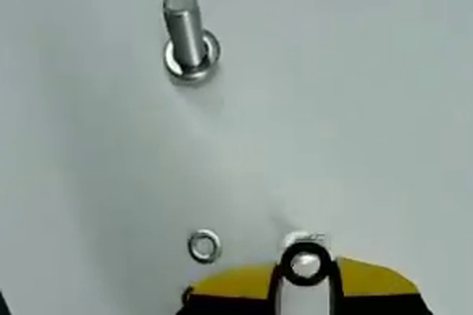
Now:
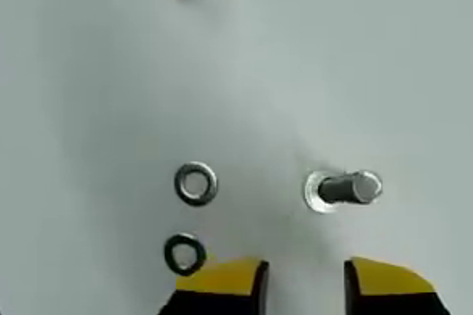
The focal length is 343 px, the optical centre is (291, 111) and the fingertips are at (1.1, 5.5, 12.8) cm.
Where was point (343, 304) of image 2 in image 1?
[327, 306]
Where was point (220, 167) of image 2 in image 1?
[222, 232]
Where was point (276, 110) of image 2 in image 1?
[265, 188]
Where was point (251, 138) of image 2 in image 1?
[246, 210]
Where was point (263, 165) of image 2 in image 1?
[257, 230]
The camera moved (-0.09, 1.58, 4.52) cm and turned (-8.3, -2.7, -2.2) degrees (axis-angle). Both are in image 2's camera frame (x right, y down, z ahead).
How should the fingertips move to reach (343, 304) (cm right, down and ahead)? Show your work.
Same point in image 1: (327, 306)
Lens distortion: too large to triangulate
Depth: about 13.4 cm
Right of the camera: about 2.3 cm
Down from the camera: about 8.6 cm
From the fingertips = (right, down, depth) - fingertips = (2.3, 8.6, 13.4) - (1.1, 5.5, 12.8) = (1.2, 3.1, 0.6) cm
Between the fingers? no
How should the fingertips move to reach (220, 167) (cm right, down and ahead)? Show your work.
Same point in image 1: (222, 232)
Lens distortion: too large to triangulate
Depth: about 14.3 cm
Right of the camera: about -3.1 cm
Down from the camera: about 2.4 cm
From the fingertips = (right, down, depth) - fingertips = (-3.1, 2.4, 14.3) - (1.1, 5.5, 12.8) = (-4.2, -3.1, 1.5) cm
Between the fingers? no
